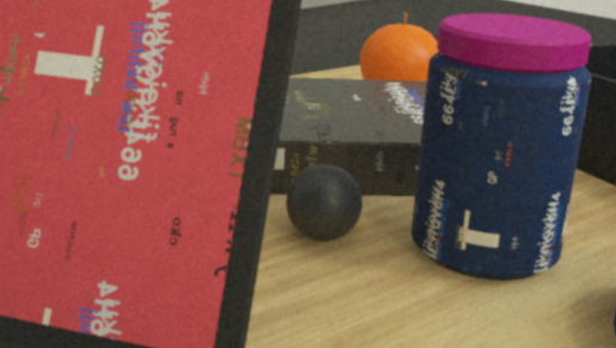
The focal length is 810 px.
How far is the ball located at (323, 203) to the jar located at (500, 143) (inches)? A rough figure will do. Leave out the unit. -> 4
Which object has the greater depth, the spot at pixel (167, 154) or the jar located at (500, 143)? -> jar located at (500, 143)
What depth does the camera see the ball located at (323, 203) at (inches)? A rough figure will do. Leave out the unit. -> 16
Give me the depth of the spot at pixel (177, 11). In inches, please. A rough figure will do. Leave out the unit. -> 12
What depth does the camera see the spot at pixel (530, 78) at (inches)? A rough figure will do. Leave out the unit. -> 14
At what distance from the camera does the spot at pixel (264, 20) appear (inches)? A rough figure will do. Leave out the unit. -> 11
The spot at pixel (141, 13) or the spot at pixel (569, 34): which one is nearer the camera? -> spot at pixel (141, 13)
